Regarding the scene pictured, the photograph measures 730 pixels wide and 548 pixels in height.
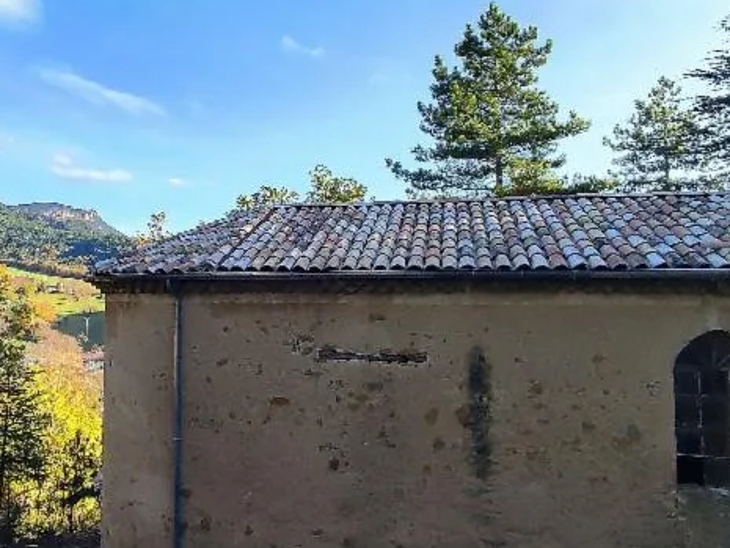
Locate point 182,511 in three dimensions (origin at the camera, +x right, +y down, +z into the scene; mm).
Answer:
(-2509, 3242, 8589)

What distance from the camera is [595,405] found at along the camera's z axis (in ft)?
26.6

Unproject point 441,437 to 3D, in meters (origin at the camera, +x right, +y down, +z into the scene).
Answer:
(0.94, 2.06, 8.25)

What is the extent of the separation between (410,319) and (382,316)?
367 mm

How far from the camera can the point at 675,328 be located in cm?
802

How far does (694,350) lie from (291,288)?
5.08 metres

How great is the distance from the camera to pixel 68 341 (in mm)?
55660

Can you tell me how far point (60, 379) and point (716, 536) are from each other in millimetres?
37691

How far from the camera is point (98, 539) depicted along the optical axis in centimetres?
1240

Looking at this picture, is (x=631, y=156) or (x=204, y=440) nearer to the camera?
(x=204, y=440)

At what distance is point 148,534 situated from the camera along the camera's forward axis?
871 cm

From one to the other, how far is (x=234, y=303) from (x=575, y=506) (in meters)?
4.97

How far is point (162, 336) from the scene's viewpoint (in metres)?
8.78

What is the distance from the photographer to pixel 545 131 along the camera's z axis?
75.9 ft

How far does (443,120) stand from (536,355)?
1788cm

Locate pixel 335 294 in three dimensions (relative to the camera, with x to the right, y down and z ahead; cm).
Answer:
(-42, 27, 847)

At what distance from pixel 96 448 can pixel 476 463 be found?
18489 millimetres

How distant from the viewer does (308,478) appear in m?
8.42

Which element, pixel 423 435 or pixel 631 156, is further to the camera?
pixel 631 156

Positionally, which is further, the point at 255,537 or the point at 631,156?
the point at 631,156

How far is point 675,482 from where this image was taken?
315 inches
